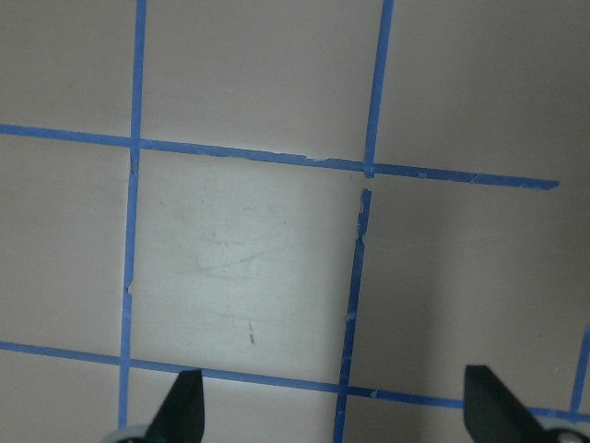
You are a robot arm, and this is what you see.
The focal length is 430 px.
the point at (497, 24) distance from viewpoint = 40.0 cm
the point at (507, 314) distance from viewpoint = 43.6 cm
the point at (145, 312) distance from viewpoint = 46.1 cm
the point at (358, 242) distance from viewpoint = 43.6 cm
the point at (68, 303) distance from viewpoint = 46.6 cm
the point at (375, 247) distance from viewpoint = 43.6 cm
